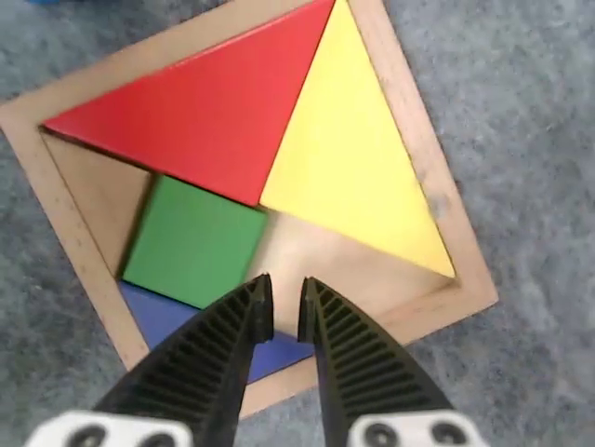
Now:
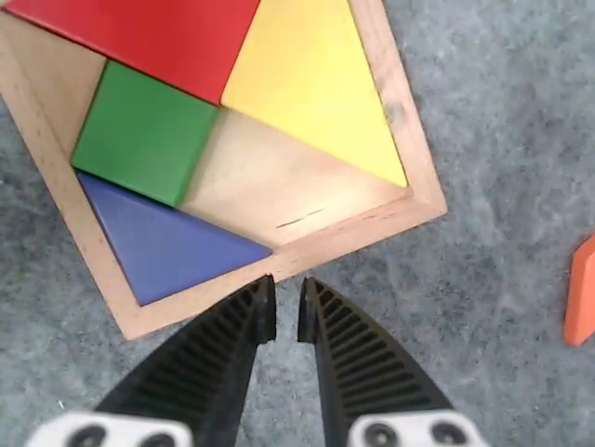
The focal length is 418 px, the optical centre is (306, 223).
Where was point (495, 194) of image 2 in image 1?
[544, 276]
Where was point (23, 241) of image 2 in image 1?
[61, 346]
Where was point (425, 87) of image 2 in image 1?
[465, 172]
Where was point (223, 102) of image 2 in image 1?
[262, 203]
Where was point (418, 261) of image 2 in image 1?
[467, 349]
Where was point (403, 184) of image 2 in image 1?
[450, 275]
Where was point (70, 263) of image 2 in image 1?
[108, 365]
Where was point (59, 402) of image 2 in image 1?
out of view
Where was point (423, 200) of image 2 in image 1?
[472, 290]
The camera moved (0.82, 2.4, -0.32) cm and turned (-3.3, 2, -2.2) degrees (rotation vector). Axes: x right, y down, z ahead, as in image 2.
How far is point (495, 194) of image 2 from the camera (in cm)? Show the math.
In image 1: (544, 276)
Lens distortion: small
With the camera's turn undone = (544, 276) rotated by (3.3, -2, 2.2) degrees = (522, 260)
Shift in y = 260 − 194 = 66 px
Pixels from centre = 260 − 223 = 37 px
Depth = (focal length × move down − pixels from centre × move ahead) / shift = (418 × 2.4 − 37 × (-0.32)) / 66 = (1003.2 − (-11.84)) / 66 = 1015.04 / 66 = 15.4 cm
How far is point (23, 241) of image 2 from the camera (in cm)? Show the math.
In image 1: (61, 346)
Lens distortion: small
With the camera's turn undone = (61, 346) rotated by (3.3, -2, 2.2) degrees = (41, 313)
Shift in y = 313 − 241 = 72 px
Pixels from centre = 313 − 223 = 90 px
Depth = (focal length × move down − pixels from centre × move ahead) / shift = (418 × 2.4 − 90 × (-0.32)) / 72 = (1003.2 − (-28.8)) / 72 = 1032 / 72 = 14.3 cm
